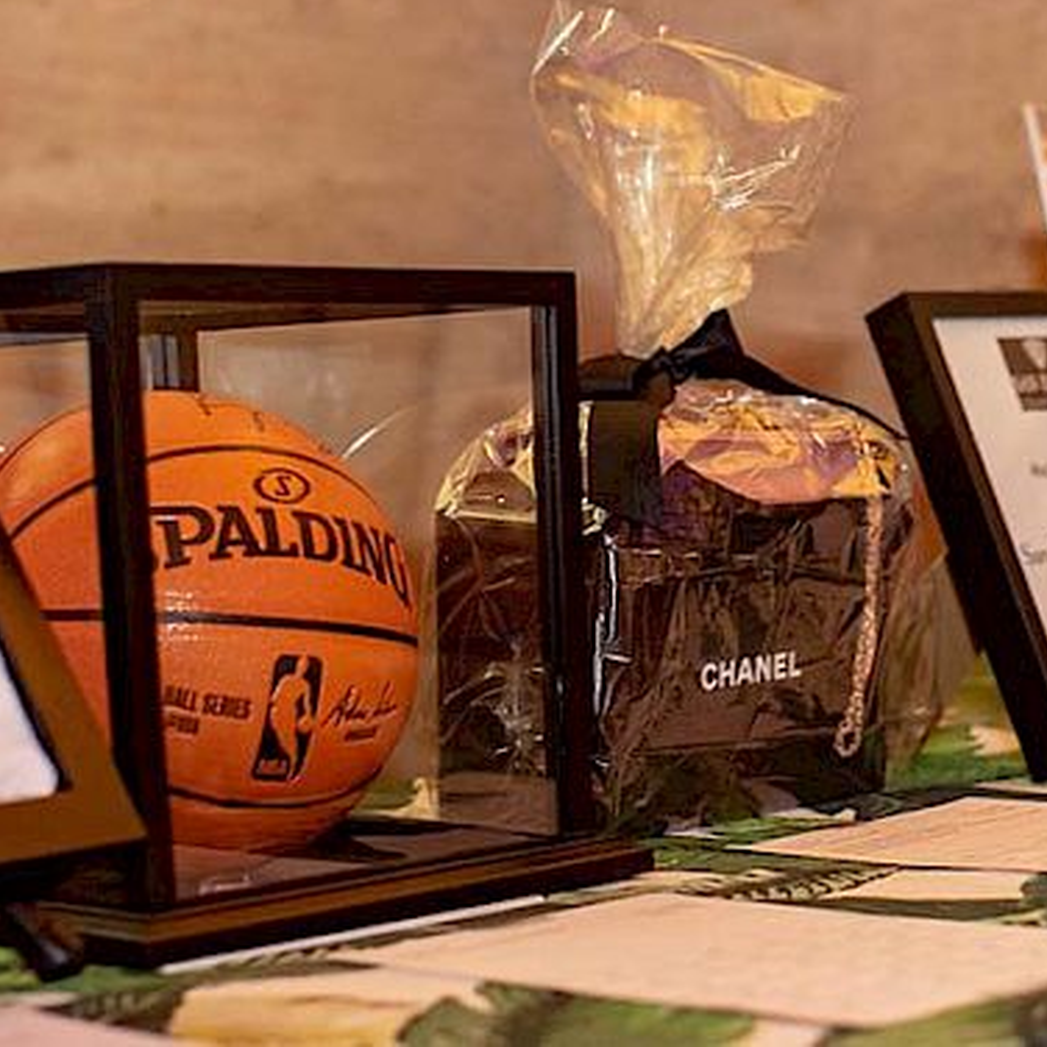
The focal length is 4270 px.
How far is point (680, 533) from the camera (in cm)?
221.2
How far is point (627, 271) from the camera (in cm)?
231.5
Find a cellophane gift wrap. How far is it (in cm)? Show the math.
Position in the image: (700, 477)
Edges: (666, 32), (722, 817)
Size in the image = sqrt((722 - 666)^2 + (817 - 32)^2) = 787 px
True size ≈ 42.0 cm
Depth = focal length * true size / size in the image = 4270 * 42.0 / 787 = 227.9 cm
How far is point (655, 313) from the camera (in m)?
2.30
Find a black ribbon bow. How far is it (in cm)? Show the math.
Position in the image: (644, 407)
Edges: (588, 497), (736, 329)
Size in the image = sqrt((736 - 588)^2 + (497 - 329)^2) = 224 px
True size ≈ 11.6 cm
Depth = focal length * true size / size in the image = 4270 * 11.6 / 224 = 221.1 cm
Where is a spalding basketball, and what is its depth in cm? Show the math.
Position in the image: (235, 608)
Edges: (84, 413), (352, 803)
Size in the image = sqrt((352 - 84)^2 + (803 - 413)^2) = 473 px
True size ≈ 22.3 cm
Depth = focal length * true size / size in the image = 4270 * 22.3 / 473 = 201.3 cm
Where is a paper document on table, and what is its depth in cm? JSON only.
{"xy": [769, 956], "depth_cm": 186.7}
